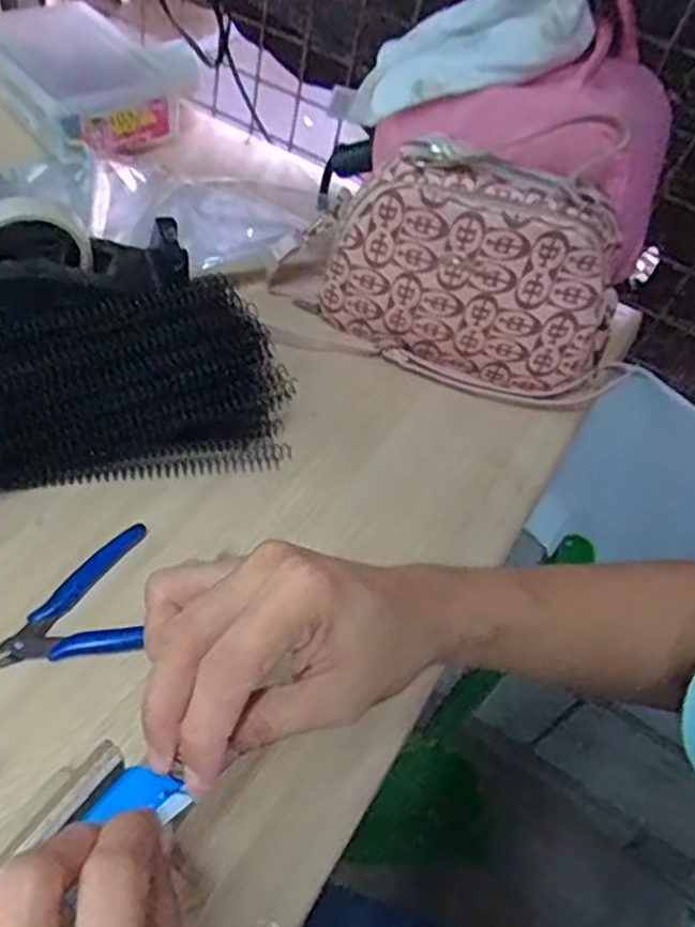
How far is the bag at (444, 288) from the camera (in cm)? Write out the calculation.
Endpoints: (267, 276), (602, 381)
Actual size: about 27.5 cm
Size in pixels = sqrt((602 - 267)^2 + (381 - 276)^2) = 351 px
Focal length: about 760 px
Depth = focal length * actual size / size in pixels = 760 * 27.5 / 351 = 59.5 cm
